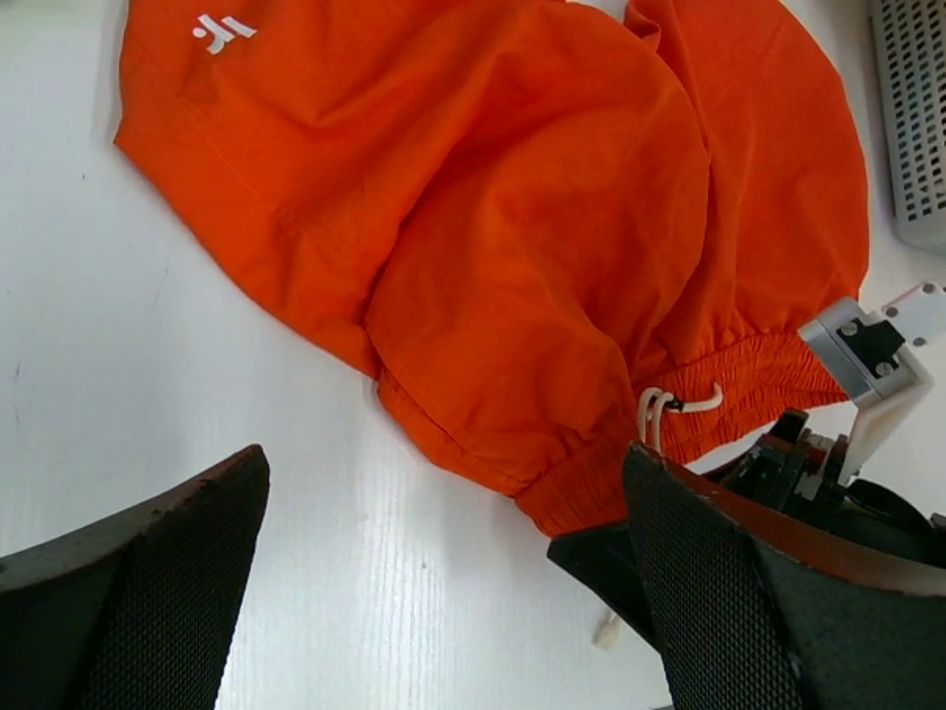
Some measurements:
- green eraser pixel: Not found.
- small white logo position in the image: (223, 28)
